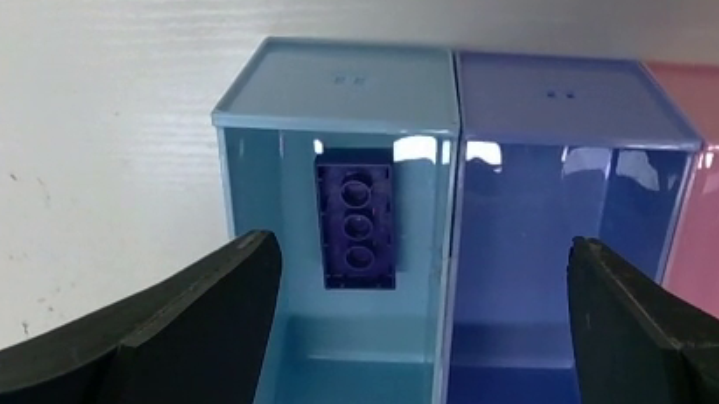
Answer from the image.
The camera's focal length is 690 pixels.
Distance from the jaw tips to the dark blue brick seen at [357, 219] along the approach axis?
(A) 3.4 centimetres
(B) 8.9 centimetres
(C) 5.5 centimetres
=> B
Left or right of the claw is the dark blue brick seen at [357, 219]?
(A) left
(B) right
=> A
